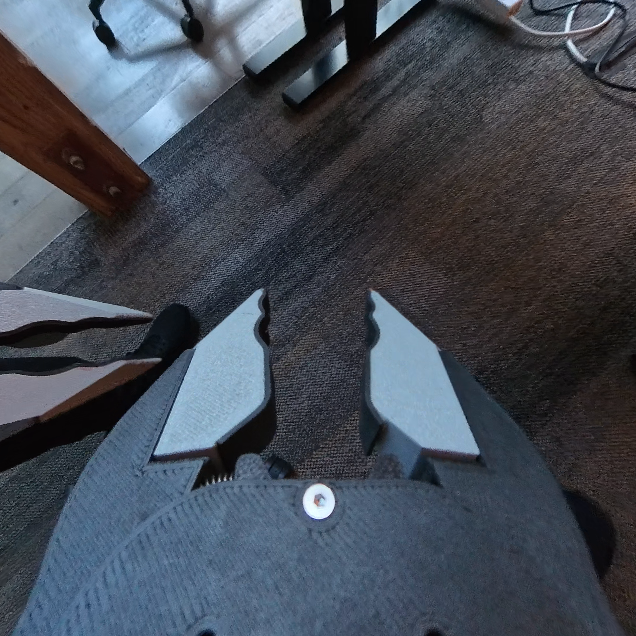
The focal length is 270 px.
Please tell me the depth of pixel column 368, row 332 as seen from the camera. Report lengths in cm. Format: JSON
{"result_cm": 11.0}
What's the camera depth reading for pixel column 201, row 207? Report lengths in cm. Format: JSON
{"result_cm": 76.0}
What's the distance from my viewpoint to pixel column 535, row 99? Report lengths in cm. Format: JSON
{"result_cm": 67.0}
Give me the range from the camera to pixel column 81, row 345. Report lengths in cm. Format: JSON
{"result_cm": 71.5}
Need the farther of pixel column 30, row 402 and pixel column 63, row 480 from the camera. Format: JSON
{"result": "pixel column 63, row 480"}
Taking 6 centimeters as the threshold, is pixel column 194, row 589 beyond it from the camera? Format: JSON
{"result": false}
